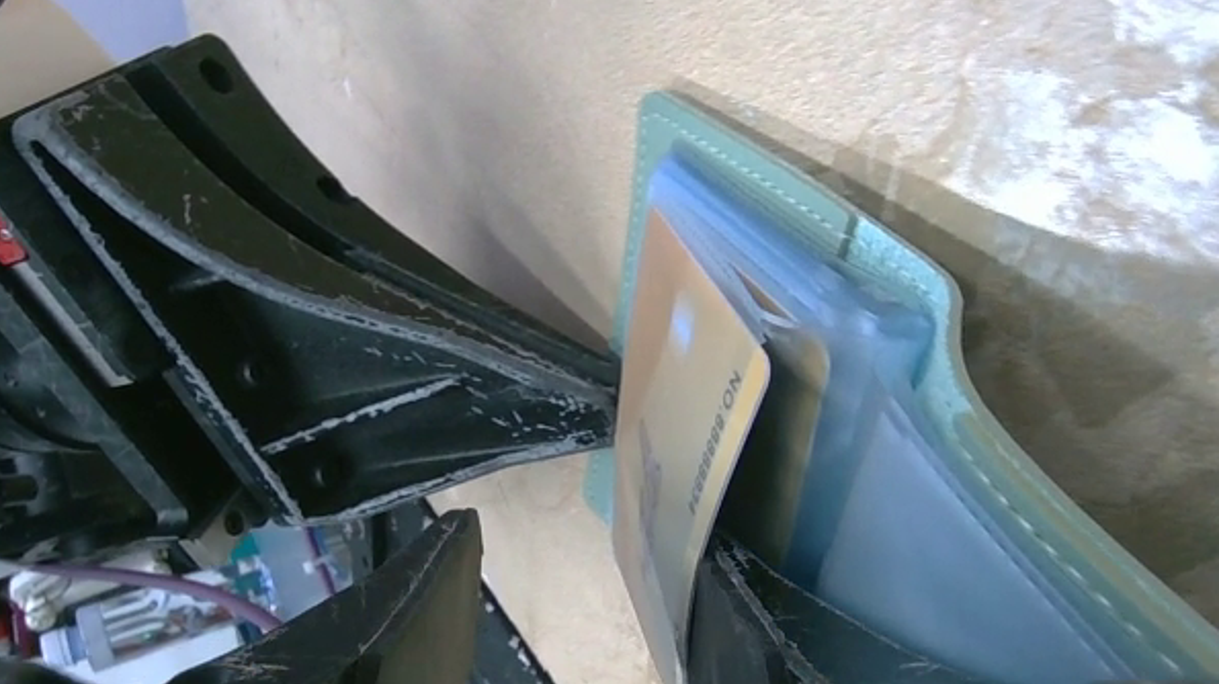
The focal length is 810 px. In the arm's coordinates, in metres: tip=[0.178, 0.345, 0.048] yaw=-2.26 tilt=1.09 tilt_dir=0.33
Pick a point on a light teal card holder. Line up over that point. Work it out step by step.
Light teal card holder: pixel (1158, 633)
Going straight down, the gripper lands at: (632, 509)
Gap right in the image ≈ 0.085 m
Gap up in the image ≈ 0.022 m (measured parallel to the ground, though from here the point appears below the landing spot)
Image right, in the arm's axes = (cos(yaw), sin(yaw)) = (cos(-2.26), sin(-2.26)) = (-0.636, -0.772)
Image up, in the arm's axes = (-sin(yaw), cos(yaw)) = (0.772, -0.636)
Move = gap right × image right + gap up × image up = 0.085 × (-0.636, -0.772) + 0.022 × (0.772, -0.636) = (-0.037, -0.080) m
Target = tip + move = (0.178, 0.345) + (-0.037, -0.080) = (0.141, 0.265) m
Length of the move = √((-0.037)² + (-0.080)²) = 0.088 m
Lined up already (within 0.02 m)? 0.088 ≥ 0.02, so no
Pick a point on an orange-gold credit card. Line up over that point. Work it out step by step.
Orange-gold credit card: pixel (693, 388)
Going straight down, the gripper lands at: (632, 509)
Gap right in the image ≈ 0.019 m
Gap up in the image ≈ 0.031 m
Image right, in the arm's axes = (cos(yaw), sin(yaw)) = (cos(-2.26), sin(-2.26)) = (-0.636, -0.772)
Image up, in the arm's axes = (-sin(yaw), cos(yaw)) = (0.772, -0.636)
Move = gap right × image right + gap up × image up = 0.019 × (-0.636, -0.772) + 0.031 × (0.772, -0.636) = (0.012, -0.034) m
Target = tip + move = (0.178, 0.345) + (0.012, -0.034) = (0.190, 0.311) m
Length of the move = √(0.012² + (-0.034)²) = 0.036 m
Lined up already (within 0.02 m)? 0.036 ≥ 0.02, so no
